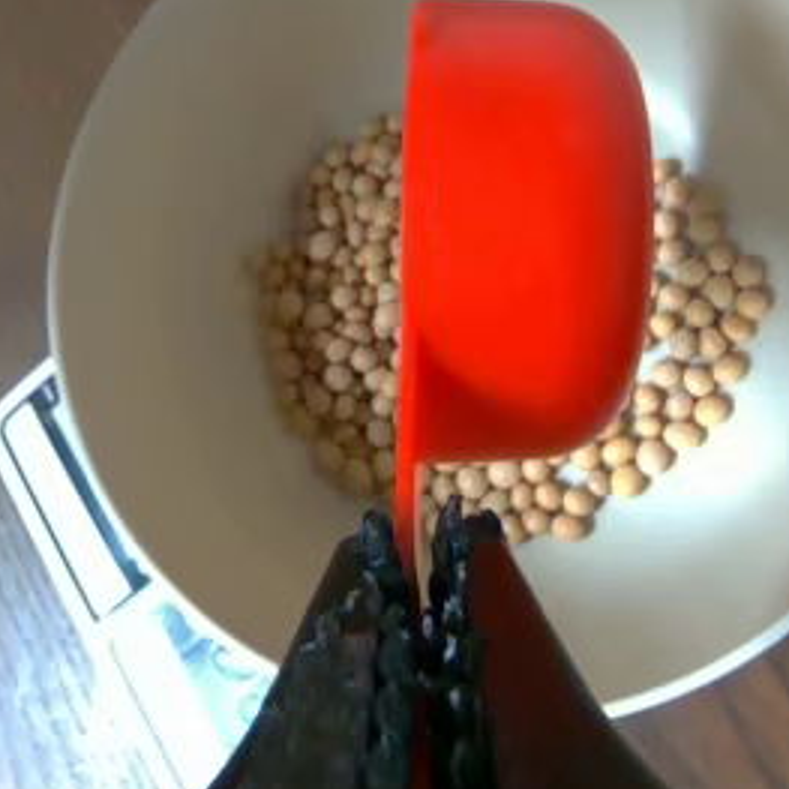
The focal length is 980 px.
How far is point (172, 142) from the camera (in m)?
0.218
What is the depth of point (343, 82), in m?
0.245
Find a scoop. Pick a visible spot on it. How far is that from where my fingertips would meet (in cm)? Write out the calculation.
Where the fingertips would meet: at (390, 619), depth ≈ 9.5 cm
Scoop: at (526, 136), depth ≈ 10.3 cm
Ahead = object depth - fingertip depth = 10.3 - 9.5 = 0.8 cm
Right of the fingertips ≈ 1.4 cm
Down from the fingertips ≈ -4.8 cm
Total distance = √(ahead² + right² + down²) = √(0.8² + 1.4² + (-4.8)²) = 5.1 cm
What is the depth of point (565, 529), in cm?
21.4
